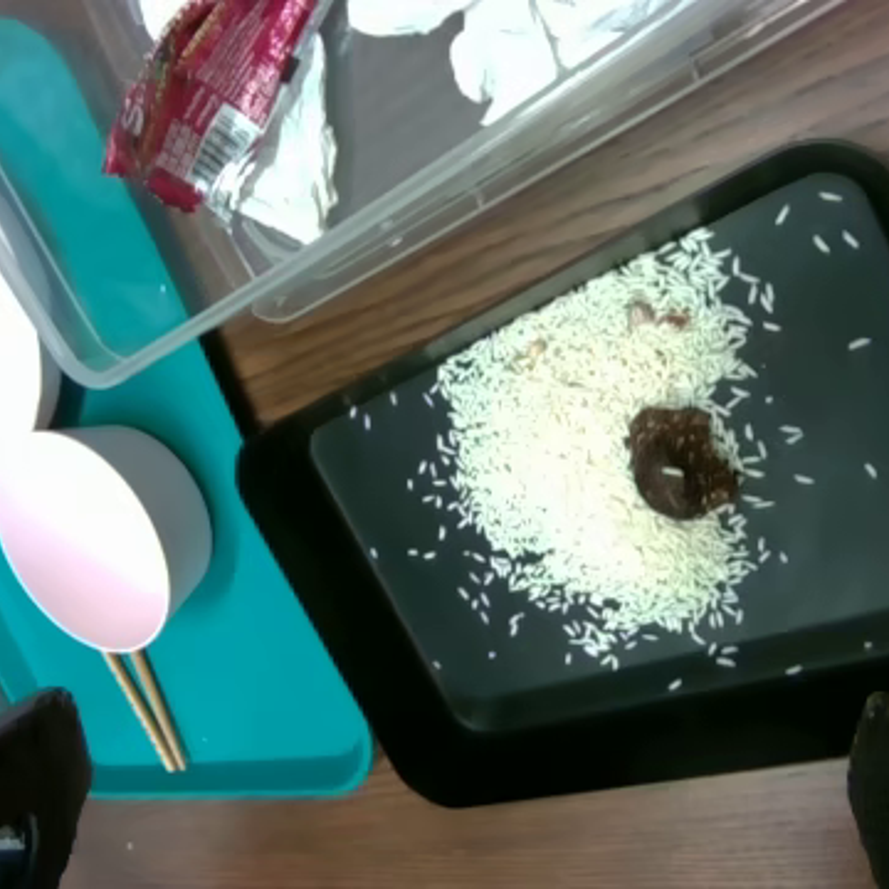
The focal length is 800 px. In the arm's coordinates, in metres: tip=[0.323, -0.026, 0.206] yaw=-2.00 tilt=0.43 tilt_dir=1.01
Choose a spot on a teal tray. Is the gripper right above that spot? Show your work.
Teal tray: at (265, 712)
Spot straight below the gripper: (723, 341)
Gap right in the image ≈ -0.220 m
Gap up in the image ≈ -0.239 m
Image right, in the arm's axes = (cos(yaw), sin(yaw)) = (cos(-2.00), sin(-2.00)) = (-0.416, -0.909)
Image up, in the arm's axes = (-sin(yaw), cos(yaw)) = (0.909, -0.416)
Move = gap right × image right + gap up × image up = -0.220 × (-0.416, -0.909) + (-0.239) × (0.909, -0.416) = (-0.126, 0.299) m
Target = tip + move = (0.323, -0.026) + (-0.126, 0.299) = (0.197, 0.273) m
Length of the move = √((-0.126)² + 0.299²) = 0.324 m
Lined up (within 0.02 m)? 0.324 ≥ 0.02, so no
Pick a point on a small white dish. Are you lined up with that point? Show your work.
Small white dish: at (95, 497)
Spot straight below the gripper: (723, 341)
Gap right in the image ≈ -0.298 m
Gap up in the image ≈ -0.111 m
Image right, in the arm's axes = (cos(yaw), sin(yaw)) = (cos(-2.00), sin(-2.00)) = (-0.416, -0.909)
Image up, in the arm's axes = (-sin(yaw), cos(yaw)) = (0.909, -0.416)
Move = gap right × image right + gap up × image up = -0.298 × (-0.416, -0.909) + (-0.111) × (0.909, -0.416) = (0.023, 0.317) m
Target = tip + move = (0.323, -0.026) + (0.023, 0.317) = (0.346, 0.291) m
Length of the move = √(0.023² + 0.317²) = 0.318 m
Lined up (within 0.02 m)? 0.318 ≥ 0.02, so no
